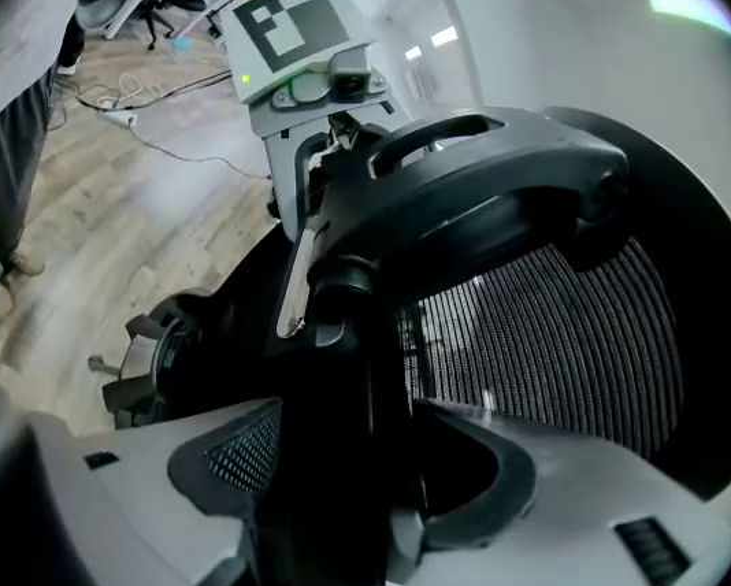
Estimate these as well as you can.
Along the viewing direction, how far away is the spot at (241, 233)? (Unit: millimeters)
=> 1640 millimeters.
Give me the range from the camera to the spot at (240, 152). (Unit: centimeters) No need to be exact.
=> 173 centimeters.
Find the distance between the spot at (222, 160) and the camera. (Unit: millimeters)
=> 1484 millimeters.
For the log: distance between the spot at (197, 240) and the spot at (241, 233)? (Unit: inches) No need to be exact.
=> 19 inches.
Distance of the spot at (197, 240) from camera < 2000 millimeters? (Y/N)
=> Y.
